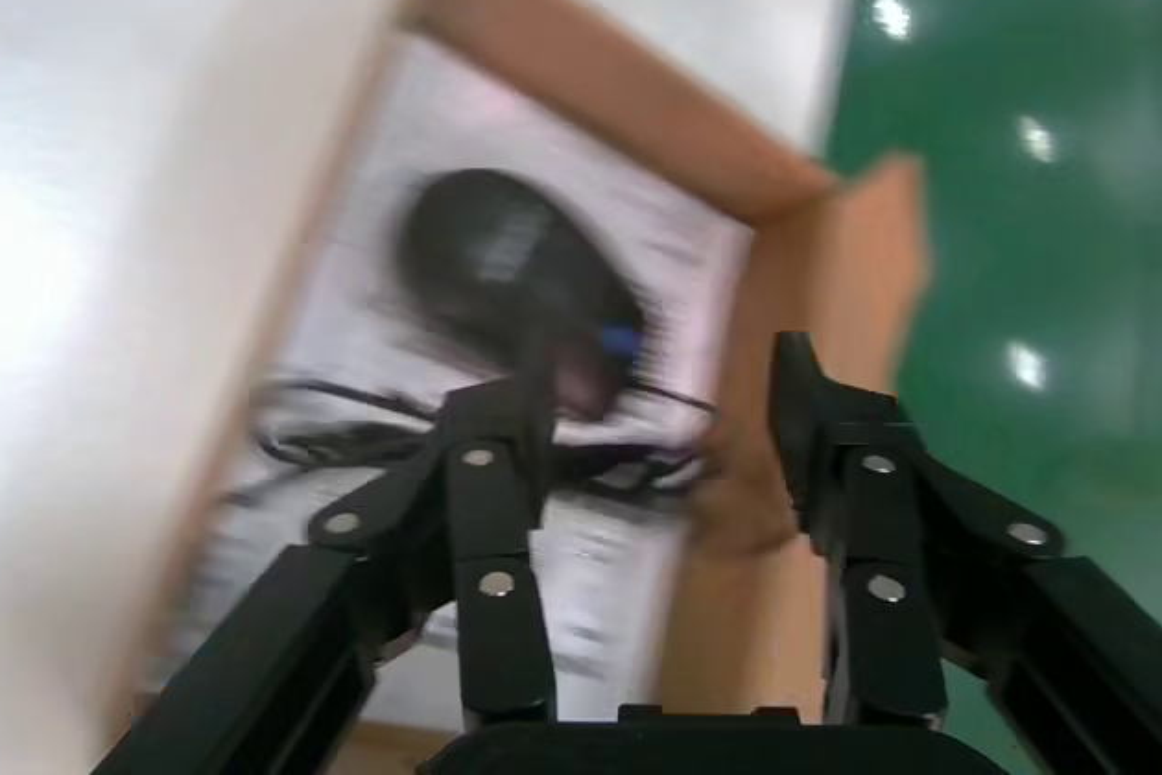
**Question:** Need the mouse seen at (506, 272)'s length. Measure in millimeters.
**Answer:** close to 106 mm

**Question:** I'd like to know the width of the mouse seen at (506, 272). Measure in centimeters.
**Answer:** My estimate is 6.5 cm.

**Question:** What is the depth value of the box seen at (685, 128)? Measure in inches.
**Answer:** Roughly 12.7 in from the viewpoint.

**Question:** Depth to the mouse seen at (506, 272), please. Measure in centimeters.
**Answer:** It's about 29.5 cm away.

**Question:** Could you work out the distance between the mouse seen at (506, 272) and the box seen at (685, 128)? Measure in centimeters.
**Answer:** Somewhere around 9.4 cm.

